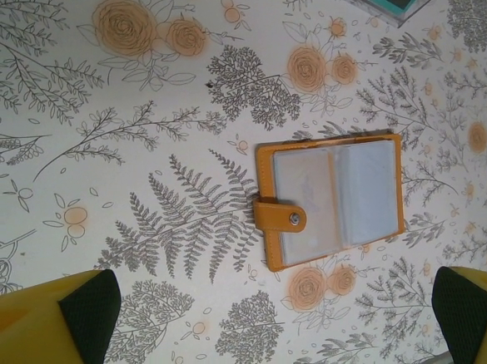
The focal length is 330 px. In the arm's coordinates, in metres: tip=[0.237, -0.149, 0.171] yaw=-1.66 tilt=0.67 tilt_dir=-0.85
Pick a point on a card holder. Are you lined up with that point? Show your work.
Card holder: at (330, 193)
Spot straight below the gripper: (169, 217)
Error right in the picture ≈ 0.136 m
Error up in the picture ≈ 0.011 m
Picture right, in the arm's axes = (cos(yaw), sin(yaw)) = (cos(-1.66), sin(-1.66)) = (-0.089, -0.996)
Picture up, in the arm's axes = (-sin(yaw), cos(yaw)) = (0.996, -0.089)
Move = error right · picture right + error up · picture up = 0.136 · (-0.089, -0.996) + 0.011 · (0.996, -0.089) = (-0.001, -0.136) m
Target = tip + move = (0.237, -0.149) + (-0.001, -0.136) = (0.236, -0.285) m
Length of the move = √((-0.001)² + (-0.136)²) = 0.136 m
Lined up (within 0.02 m)? 0.136 ≥ 0.02, so no
